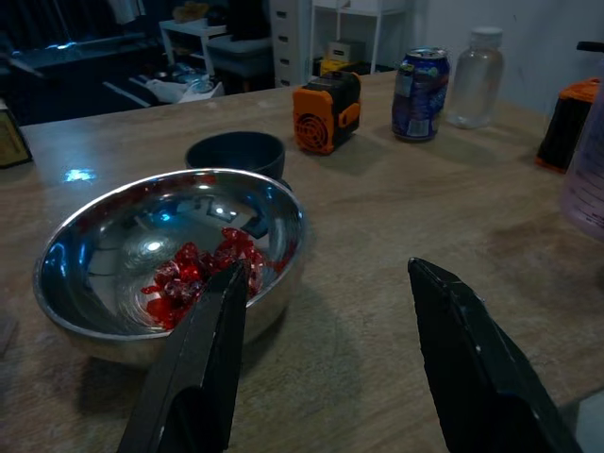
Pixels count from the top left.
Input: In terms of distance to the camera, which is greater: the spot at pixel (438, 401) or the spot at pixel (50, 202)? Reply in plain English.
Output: the spot at pixel (50, 202)
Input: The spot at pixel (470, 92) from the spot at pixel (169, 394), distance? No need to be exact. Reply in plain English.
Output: Roughly 0.53 m.
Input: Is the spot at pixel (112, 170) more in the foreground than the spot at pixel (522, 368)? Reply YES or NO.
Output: NO
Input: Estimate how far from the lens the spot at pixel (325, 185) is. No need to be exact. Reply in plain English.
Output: 0.40 m or so.
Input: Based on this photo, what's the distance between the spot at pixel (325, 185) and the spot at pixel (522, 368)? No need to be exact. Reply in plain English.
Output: They're about 0.34 m apart.
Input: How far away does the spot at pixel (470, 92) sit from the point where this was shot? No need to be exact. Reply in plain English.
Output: I'd estimate 0.49 m.
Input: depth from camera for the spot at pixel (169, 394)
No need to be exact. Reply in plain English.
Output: I'd say 0.06 m.
